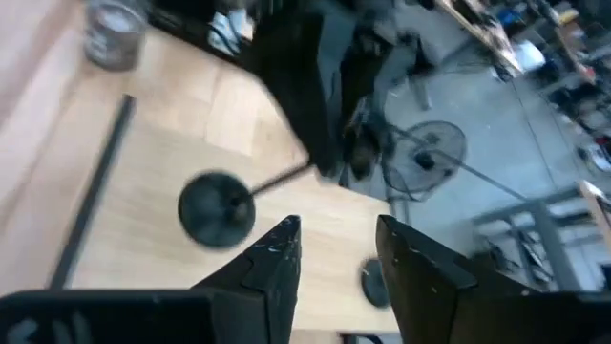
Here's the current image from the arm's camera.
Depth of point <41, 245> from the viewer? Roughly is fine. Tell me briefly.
359mm from the camera.

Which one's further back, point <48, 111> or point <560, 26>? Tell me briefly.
Probably point <560, 26>.

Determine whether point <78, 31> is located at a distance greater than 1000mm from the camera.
No.

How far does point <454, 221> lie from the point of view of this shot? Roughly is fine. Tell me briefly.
About 2489mm.

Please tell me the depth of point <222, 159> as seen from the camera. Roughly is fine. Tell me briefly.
375mm.

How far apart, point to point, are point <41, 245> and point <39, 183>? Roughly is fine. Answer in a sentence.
It's about 77mm.

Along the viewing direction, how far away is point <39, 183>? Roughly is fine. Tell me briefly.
381mm or so.

